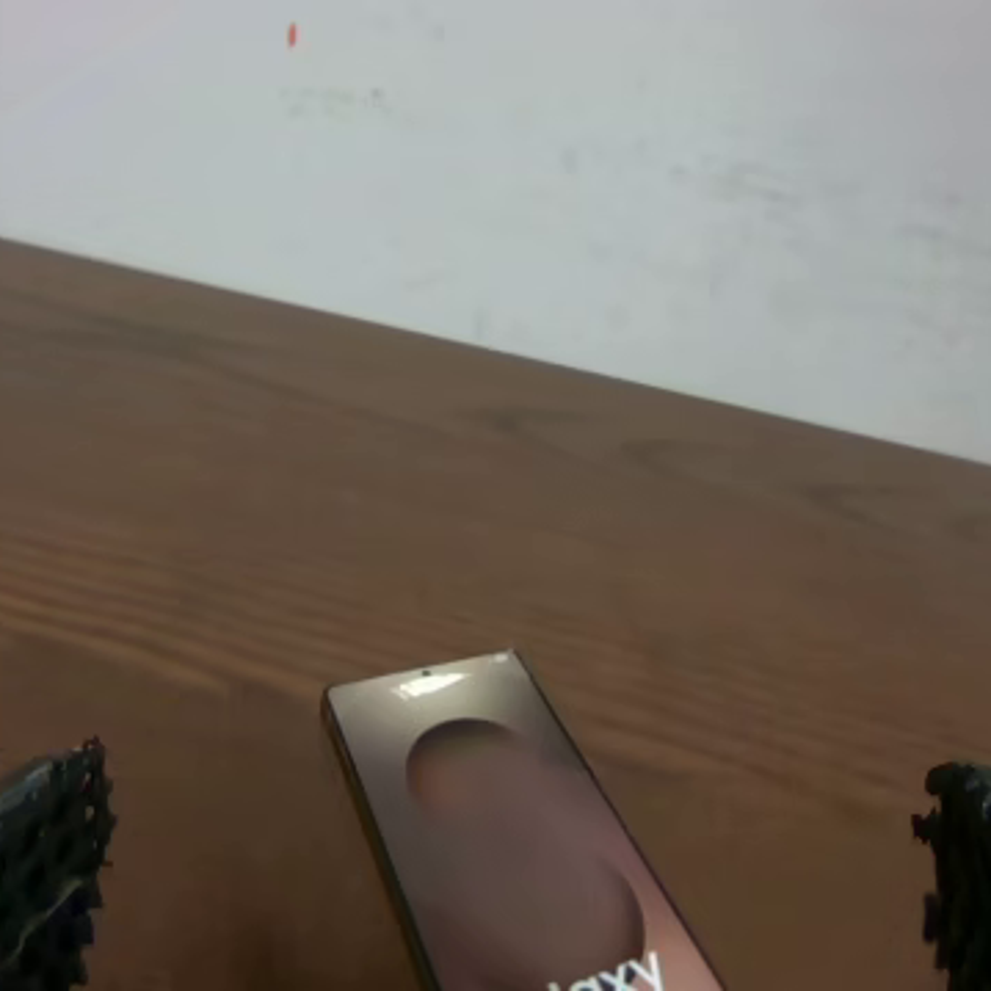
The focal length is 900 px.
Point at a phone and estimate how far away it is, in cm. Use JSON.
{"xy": [536, 909], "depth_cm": 26.1}
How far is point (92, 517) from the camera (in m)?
0.376
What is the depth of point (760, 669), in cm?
38.9
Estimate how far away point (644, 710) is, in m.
0.352
